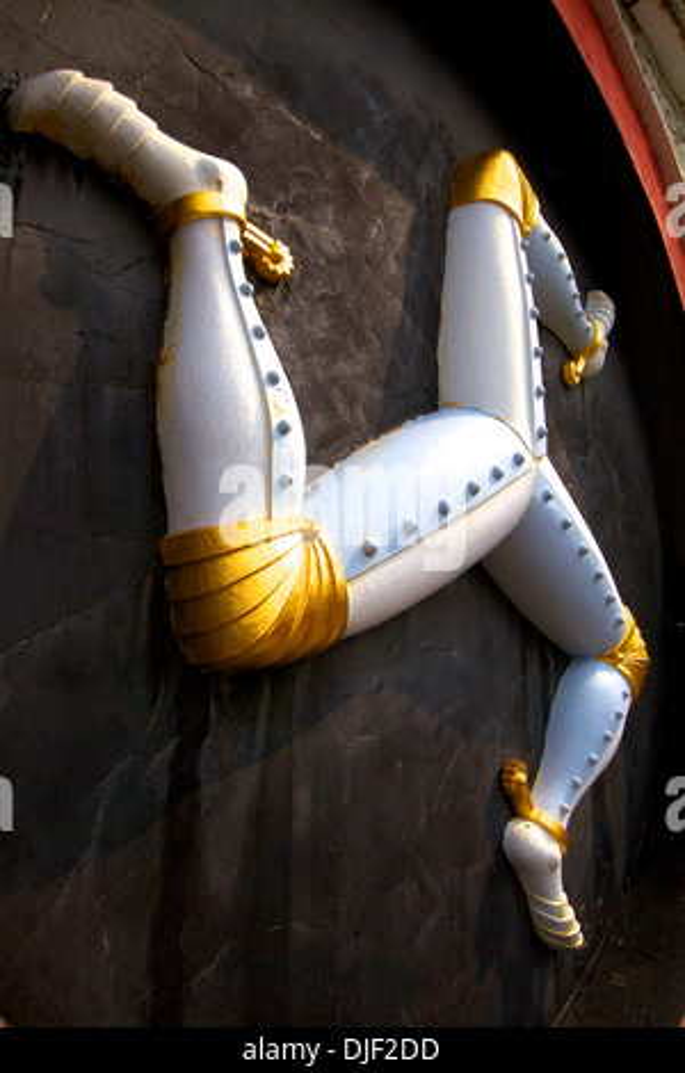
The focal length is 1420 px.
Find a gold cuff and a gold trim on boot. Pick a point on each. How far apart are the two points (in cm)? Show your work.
Gold cuff: at (254, 594), depth ≈ 225.6 cm
Gold trim on boot: at (252, 236), depth ≈ 245.8 cm
Gap across the image ≈ 61.5 cm
Depth gap = 245.8 − 225.6 = 20.2 cm
Total distance = √(gap across the image² + depth gap²) = √(61.5² + 20.2²) = 64.7 cm
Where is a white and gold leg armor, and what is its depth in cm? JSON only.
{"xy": [393, 482], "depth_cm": 252.0}
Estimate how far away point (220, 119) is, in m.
2.55
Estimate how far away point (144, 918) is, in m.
2.20
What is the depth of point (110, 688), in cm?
222.8
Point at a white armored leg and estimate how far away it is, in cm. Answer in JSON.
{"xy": [211, 396], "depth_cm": 228.9}
